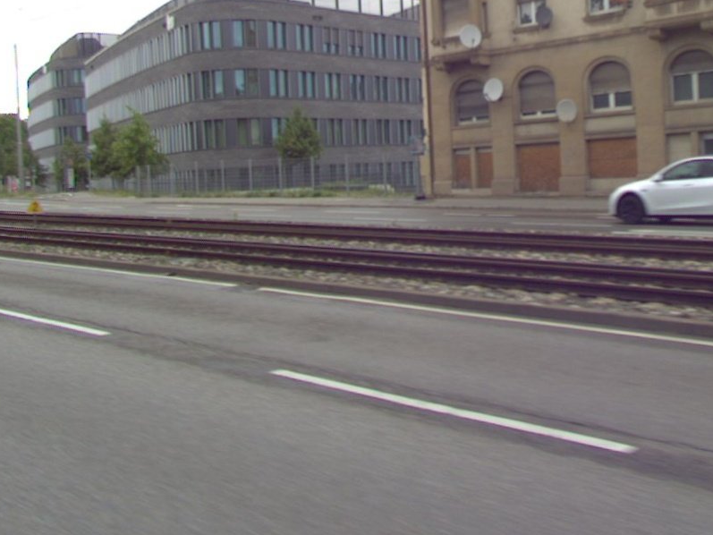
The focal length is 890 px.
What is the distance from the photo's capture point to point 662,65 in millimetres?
29243

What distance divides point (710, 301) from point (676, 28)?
22143 millimetres

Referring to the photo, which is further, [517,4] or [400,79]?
[400,79]

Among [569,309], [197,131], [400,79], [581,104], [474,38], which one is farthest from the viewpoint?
[400,79]

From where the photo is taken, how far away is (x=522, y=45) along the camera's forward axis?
33.5 meters

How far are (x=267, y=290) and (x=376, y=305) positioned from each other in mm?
2383

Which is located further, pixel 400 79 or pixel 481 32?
pixel 400 79

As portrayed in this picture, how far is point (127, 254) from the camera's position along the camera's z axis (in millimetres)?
17964

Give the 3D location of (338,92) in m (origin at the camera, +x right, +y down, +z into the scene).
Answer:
(-1.46, -14.00, 73.32)

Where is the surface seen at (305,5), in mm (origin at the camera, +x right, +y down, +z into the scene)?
(-4284, -21456, 74684)

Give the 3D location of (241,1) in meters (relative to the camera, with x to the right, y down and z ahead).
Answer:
(-8.83, -20.03, 68.99)

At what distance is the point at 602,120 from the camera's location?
3118cm

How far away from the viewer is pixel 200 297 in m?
11.9

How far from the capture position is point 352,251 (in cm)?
1538

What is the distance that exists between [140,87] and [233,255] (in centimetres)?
6621

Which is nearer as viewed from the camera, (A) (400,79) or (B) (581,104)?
(B) (581,104)

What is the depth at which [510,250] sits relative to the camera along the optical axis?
15325mm

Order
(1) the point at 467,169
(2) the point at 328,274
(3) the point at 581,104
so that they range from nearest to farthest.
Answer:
(2) the point at 328,274 < (3) the point at 581,104 < (1) the point at 467,169

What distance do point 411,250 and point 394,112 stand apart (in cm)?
6251

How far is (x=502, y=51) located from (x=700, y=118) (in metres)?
8.87

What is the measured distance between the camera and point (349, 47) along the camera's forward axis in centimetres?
7381

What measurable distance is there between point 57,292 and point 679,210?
13663 millimetres

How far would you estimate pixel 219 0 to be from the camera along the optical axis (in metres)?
71.1
